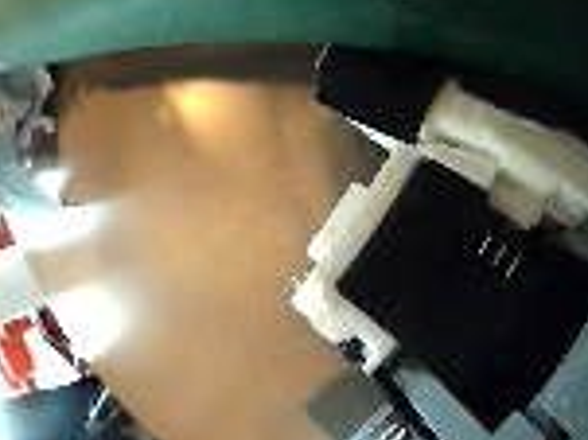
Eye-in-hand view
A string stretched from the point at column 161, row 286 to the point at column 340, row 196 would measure 8.3 centimeters.
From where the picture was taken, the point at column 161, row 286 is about 11.1 centimeters away.
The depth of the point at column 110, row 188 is 11.2 centimeters.
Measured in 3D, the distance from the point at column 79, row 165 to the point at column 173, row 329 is 9.3 centimeters.
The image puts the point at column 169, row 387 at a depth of 13.0 centimeters.
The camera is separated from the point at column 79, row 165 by 12.0 centimeters.
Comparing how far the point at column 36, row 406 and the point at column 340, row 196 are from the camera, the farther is the point at column 36, row 406.
